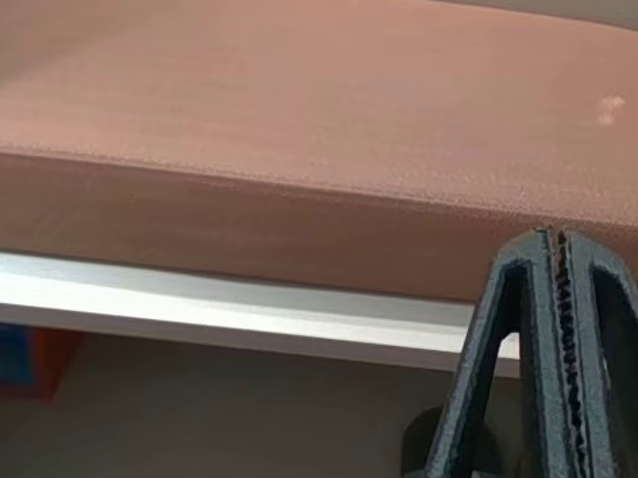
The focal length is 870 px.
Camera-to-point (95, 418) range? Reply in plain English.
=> I'd estimate 99.6 centimeters.
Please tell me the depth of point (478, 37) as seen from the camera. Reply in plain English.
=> It's 85.0 centimeters away.
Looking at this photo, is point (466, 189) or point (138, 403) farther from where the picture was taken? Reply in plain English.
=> Point (138, 403) is deeper.
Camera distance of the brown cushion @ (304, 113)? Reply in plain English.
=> It's 68.8 centimeters away.
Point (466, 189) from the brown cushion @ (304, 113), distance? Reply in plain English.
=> Looks like 15.3 centimeters.
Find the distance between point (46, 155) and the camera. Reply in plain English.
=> It's roughly 63.0 centimeters from the lens.
